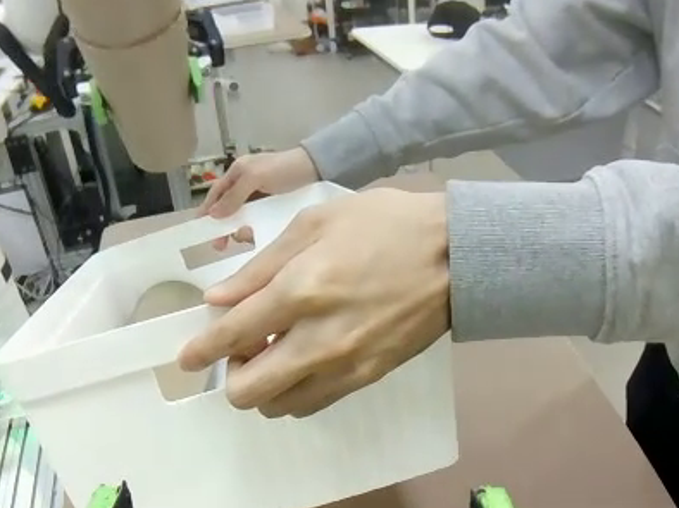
(1) How far does the camera sit from the basket near (274, 460)? Answer in centimeters. Number only.
Solution: 37.4
(2) Give the 3D distance separating pixel (54, 365) and the basket near (274, 460). Answer in centimeters. Number only.
Solution: 14.9
(3) Along the viewing direction, how far away is pixel (476, 381)? Answer in centimeters. Number only.
Solution: 68.6
(4) does pixel (288, 119) sit closer to the lens than pixel (216, 254) does
Solution: nope
(5) Which one's further back, pixel (233, 439) or pixel (31, 90)?
Solution: pixel (31, 90)
(6) Pixel (361, 479) and pixel (54, 365): which of them is farther from the lens?
Solution: pixel (361, 479)
